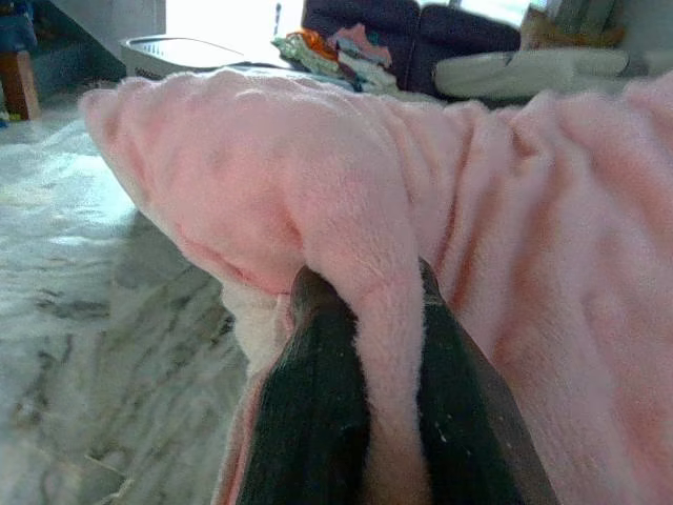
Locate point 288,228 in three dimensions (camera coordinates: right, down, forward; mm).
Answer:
(-11, -5, 90)

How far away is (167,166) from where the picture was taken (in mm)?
116

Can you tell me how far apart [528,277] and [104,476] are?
0.972 m

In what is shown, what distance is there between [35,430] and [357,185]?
3.492ft

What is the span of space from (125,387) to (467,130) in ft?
3.430

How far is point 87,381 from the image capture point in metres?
0.961

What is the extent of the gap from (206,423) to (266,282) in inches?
37.43

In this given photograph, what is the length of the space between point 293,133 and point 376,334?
50mm

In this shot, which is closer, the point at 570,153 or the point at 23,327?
the point at 570,153

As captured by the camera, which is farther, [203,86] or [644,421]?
[203,86]

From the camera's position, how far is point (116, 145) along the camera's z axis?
12.8cm

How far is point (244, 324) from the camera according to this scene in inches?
4.87

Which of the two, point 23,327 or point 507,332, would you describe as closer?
point 507,332

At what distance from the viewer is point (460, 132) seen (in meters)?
0.135

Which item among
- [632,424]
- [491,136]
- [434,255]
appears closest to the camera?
[632,424]

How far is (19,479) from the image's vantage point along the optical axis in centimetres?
78.7

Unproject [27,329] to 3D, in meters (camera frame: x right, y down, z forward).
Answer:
(-0.761, 0.188, 1.031)

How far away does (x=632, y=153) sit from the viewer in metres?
0.126

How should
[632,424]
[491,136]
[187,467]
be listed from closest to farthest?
1. [632,424]
2. [491,136]
3. [187,467]

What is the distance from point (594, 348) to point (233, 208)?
85mm

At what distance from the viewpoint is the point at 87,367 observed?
3.236 ft

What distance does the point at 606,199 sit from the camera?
12.1 cm

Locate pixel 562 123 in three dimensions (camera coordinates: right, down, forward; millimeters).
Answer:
(74, -43, 144)
